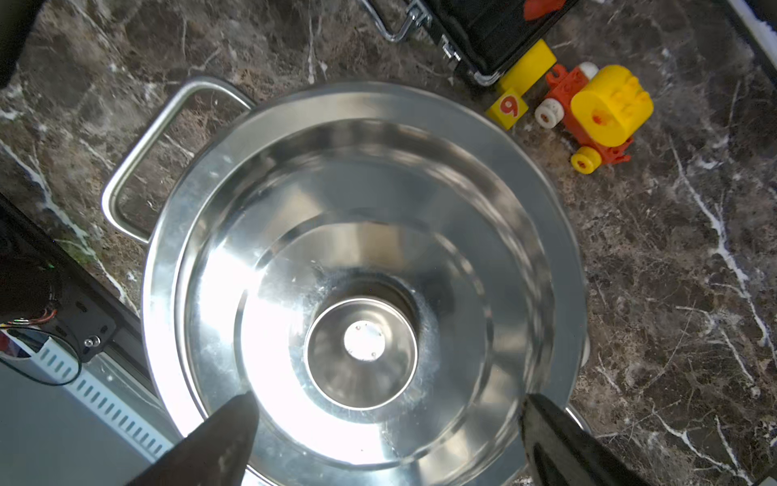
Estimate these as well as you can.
Along the gripper's own axes, the lid at x=362, y=282 is offset from the fingertips by 12mm left, 10mm up and 58mm forward.
